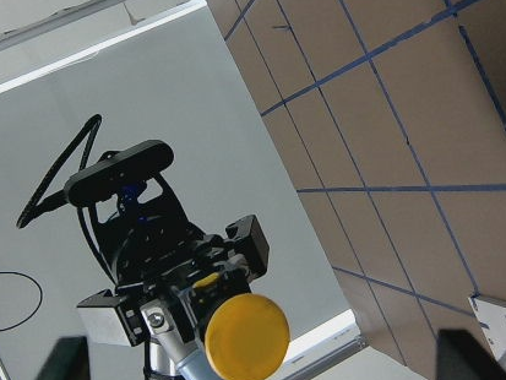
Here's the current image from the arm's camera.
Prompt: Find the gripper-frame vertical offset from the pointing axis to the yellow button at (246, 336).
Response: 3.4 cm down

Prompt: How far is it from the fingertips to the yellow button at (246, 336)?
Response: approx 8.4 cm

